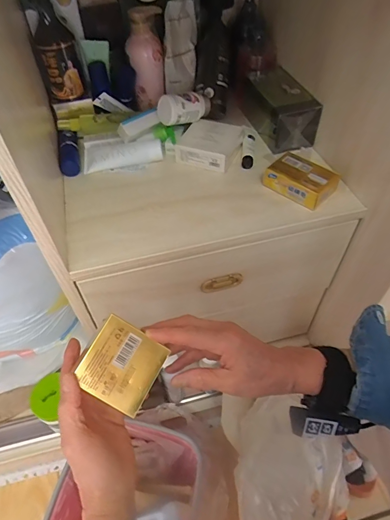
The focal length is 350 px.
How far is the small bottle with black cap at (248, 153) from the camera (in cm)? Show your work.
Edges: (249, 133), (246, 169)
Physical size: about 6.5 cm
Apparent size = sqrt((249 - 246)^2 + (169 - 133)^2) = 36 px
Distance = focal length * physical size / apparent size = 350 * 6.5 / 36 = 63.2 cm
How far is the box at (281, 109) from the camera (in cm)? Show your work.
Edges: (252, 73), (309, 147)
Physical size: about 17.6 cm
Apparent size = sqrt((309 - 252)^2 + (147 - 73)^2) = 93 px
Distance = focal length * physical size / apparent size = 350 * 17.6 / 93 = 66.2 cm
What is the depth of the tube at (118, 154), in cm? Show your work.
Edges: (83, 159), (161, 146)
Physical size: about 14.5 cm
Apparent size = sqrt((161 - 83)^2 + (159 - 146)^2) = 79 px
Distance = focal length * physical size / apparent size = 350 * 14.5 / 79 = 64.2 cm
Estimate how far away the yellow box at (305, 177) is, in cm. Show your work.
Edges: (270, 164), (330, 195)
Physical size: about 11.0 cm
Apparent size = sqrt((330 - 270)^2 + (195 - 164)^2) = 68 px
Distance = focal length * physical size / apparent size = 350 * 11.0 / 68 = 56.6 cm
